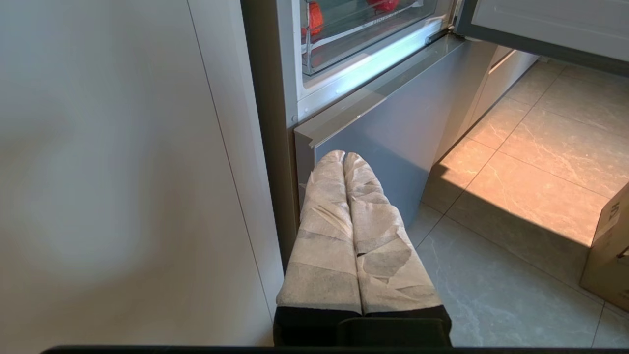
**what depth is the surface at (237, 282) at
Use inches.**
About 27.3 inches from the camera.

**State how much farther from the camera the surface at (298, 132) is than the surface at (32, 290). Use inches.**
The surface at (298, 132) is 6.6 inches farther back.

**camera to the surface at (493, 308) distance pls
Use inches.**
Somewhere near 44.0 inches.

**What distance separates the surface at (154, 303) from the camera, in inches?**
20.8 inches from the camera.

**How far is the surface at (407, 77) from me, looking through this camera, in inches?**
About 26.3 inches.

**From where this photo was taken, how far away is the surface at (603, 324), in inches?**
Looks like 42.1 inches.

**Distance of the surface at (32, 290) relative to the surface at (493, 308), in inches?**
It's about 49.4 inches.

